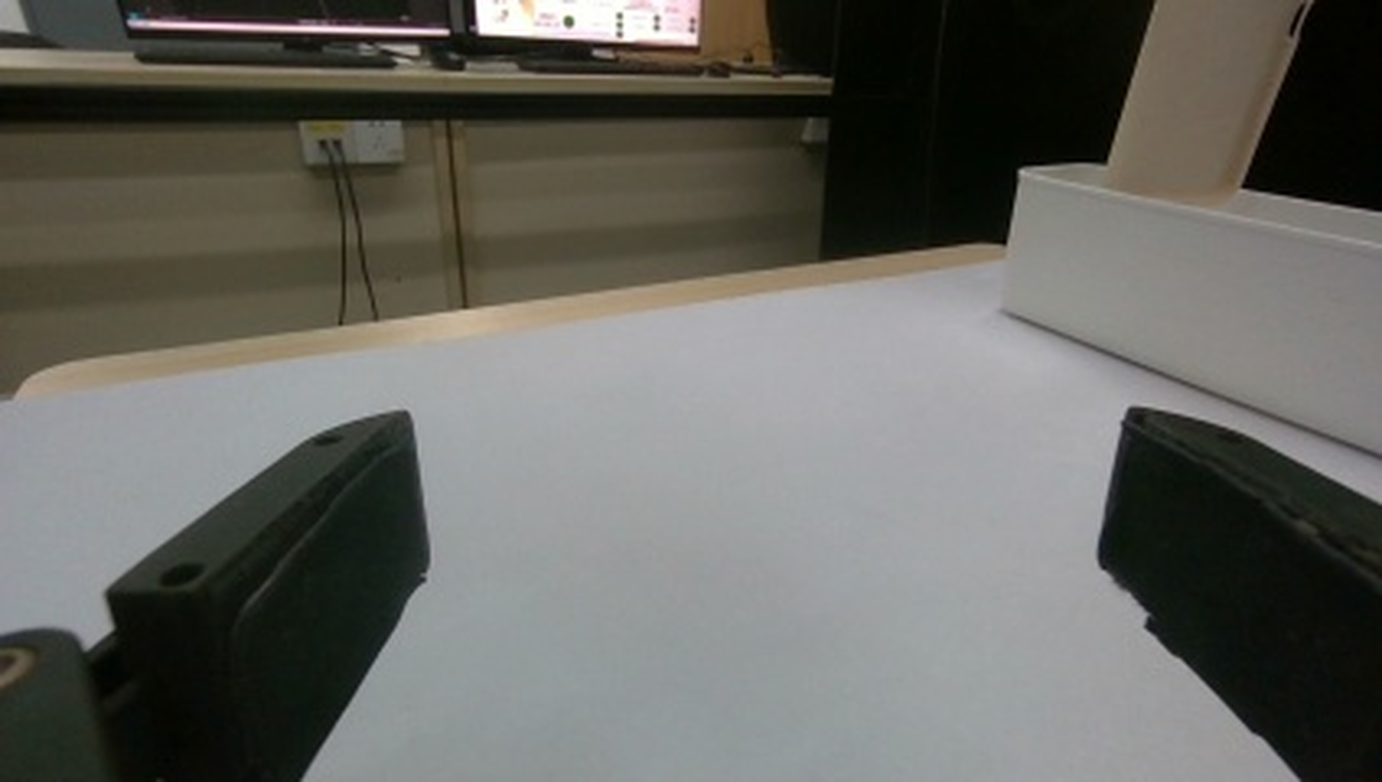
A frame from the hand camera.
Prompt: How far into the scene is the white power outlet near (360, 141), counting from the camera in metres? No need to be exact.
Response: 1.27 meters

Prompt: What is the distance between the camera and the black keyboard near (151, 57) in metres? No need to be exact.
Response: 1.21 meters

